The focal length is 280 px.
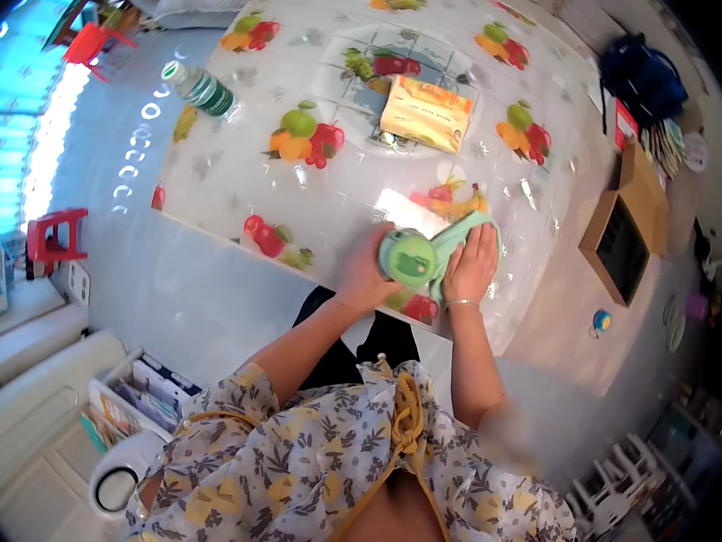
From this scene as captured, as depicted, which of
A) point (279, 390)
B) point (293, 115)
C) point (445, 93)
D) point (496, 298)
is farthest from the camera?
point (496, 298)

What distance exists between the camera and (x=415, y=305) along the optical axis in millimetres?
484

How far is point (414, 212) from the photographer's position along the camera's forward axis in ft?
1.493

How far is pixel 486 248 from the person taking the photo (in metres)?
0.440

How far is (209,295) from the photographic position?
4.185 ft

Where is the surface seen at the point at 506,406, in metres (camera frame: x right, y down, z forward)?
(0.210, 0.189, 0.319)

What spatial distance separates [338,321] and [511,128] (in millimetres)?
470

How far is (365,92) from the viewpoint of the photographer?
0.414 m

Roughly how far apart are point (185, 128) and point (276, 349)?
473mm

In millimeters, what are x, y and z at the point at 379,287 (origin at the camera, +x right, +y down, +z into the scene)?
(26, 23, 397)

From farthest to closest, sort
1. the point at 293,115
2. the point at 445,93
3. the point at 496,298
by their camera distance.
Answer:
the point at 496,298
the point at 293,115
the point at 445,93

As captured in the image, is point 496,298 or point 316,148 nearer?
point 316,148

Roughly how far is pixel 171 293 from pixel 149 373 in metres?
0.592

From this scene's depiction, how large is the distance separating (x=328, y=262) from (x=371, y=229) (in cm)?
9.2

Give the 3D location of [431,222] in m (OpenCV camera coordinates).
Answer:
(0.121, -0.083, 0.458)

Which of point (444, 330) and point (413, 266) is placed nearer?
point (413, 266)

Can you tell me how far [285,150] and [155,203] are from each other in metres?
0.302

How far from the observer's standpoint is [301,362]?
0.321 metres

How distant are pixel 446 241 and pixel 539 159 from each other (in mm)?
273

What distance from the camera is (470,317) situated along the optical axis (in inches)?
16.12

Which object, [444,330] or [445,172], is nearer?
[445,172]

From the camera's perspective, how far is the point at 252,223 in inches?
18.11

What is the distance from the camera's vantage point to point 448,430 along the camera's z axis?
0.692 ft
